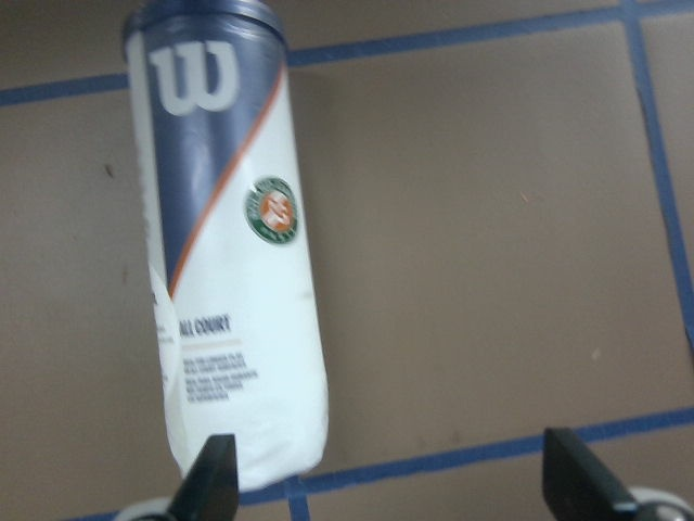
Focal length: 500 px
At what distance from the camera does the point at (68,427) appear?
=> Somewhere near 268 millimetres.
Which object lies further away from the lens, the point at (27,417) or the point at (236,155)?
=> The point at (27,417) is farther.
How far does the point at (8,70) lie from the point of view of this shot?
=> 279 millimetres or so.
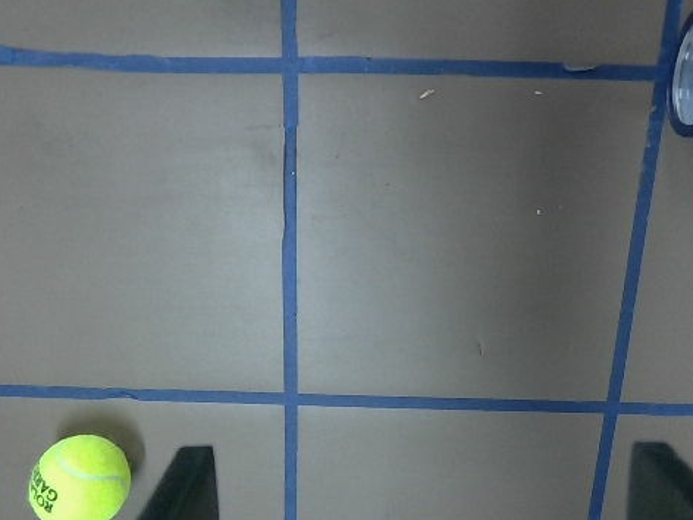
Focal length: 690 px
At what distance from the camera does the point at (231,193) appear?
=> Somewhere near 471 millimetres.
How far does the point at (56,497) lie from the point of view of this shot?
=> 469 millimetres or so.
